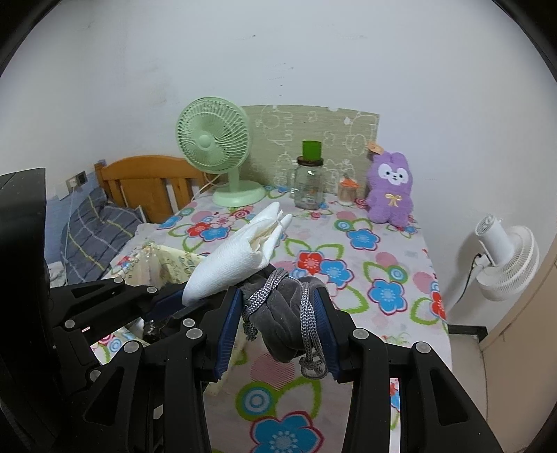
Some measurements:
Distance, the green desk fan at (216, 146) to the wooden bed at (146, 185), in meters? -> 0.652 meters
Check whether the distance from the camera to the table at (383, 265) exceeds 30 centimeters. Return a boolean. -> True
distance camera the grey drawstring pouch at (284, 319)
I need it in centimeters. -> 11.2 centimeters
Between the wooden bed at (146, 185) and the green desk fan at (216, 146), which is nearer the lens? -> The green desk fan
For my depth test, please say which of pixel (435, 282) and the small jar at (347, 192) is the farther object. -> The small jar at (347, 192)
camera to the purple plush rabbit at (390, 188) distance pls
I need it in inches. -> 19.9 inches
